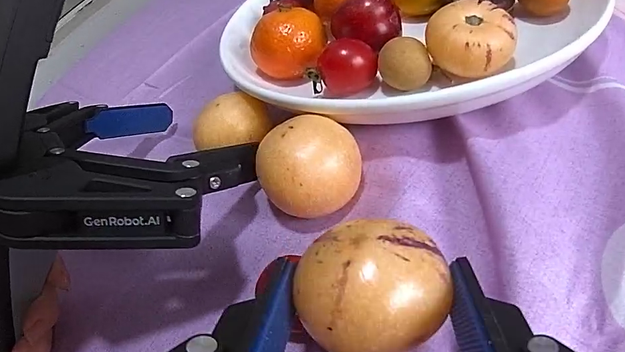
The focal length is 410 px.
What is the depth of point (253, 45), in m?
0.231
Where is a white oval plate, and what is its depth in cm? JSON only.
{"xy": [434, 102], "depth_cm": 16.0}
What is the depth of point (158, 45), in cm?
39.2
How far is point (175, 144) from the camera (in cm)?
25.1
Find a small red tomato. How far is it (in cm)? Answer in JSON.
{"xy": [345, 69], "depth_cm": 20.3}
